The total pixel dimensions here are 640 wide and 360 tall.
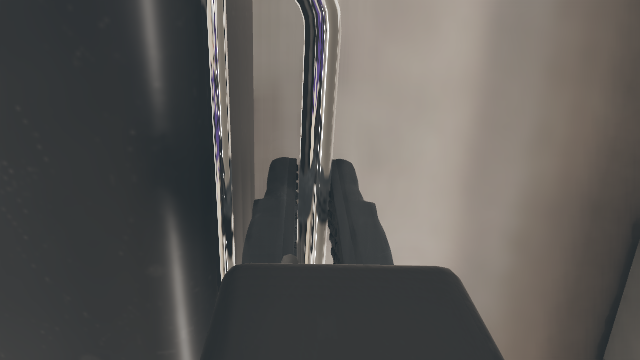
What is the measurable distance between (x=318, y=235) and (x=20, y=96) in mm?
100

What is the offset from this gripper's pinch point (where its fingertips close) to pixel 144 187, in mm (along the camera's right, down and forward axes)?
(-44, 4, -63)

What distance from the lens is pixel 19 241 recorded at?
11.4cm

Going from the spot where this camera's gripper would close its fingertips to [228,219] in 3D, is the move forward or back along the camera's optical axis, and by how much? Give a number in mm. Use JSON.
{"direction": "back", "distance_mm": 52}

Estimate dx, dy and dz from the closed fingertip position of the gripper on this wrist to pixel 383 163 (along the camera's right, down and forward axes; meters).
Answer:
(0.049, -0.010, 0.104)

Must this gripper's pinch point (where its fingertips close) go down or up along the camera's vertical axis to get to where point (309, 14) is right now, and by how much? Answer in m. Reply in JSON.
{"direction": "up", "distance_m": 0.049}

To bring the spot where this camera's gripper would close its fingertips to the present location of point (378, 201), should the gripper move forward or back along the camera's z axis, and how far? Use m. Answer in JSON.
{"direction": "forward", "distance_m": 0.112}

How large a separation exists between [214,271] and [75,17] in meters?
0.083

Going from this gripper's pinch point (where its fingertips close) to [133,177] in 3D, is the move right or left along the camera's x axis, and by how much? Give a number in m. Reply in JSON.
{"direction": "left", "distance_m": 0.047}

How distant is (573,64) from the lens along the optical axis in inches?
9.61

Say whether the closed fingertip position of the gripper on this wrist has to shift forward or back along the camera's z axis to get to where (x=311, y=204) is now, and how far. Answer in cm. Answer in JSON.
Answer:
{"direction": "back", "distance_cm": 2.7}

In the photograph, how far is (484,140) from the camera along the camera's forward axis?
0.859 feet

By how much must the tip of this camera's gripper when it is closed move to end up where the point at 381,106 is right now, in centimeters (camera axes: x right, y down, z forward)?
(4.6, -4.8, 9.4)

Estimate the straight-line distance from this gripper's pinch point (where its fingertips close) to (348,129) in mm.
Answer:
108

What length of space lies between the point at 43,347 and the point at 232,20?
127mm

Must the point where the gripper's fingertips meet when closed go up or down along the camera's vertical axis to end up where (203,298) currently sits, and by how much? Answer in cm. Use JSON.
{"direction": "down", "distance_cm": 4.1}

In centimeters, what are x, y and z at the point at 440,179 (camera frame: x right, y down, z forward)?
(8.5, 0.0, 27.2)

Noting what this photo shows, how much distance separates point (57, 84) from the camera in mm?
94

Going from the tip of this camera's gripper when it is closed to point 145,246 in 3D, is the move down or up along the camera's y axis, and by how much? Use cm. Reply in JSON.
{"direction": "down", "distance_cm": 2.1}

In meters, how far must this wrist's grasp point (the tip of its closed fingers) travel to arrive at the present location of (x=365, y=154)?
0.111
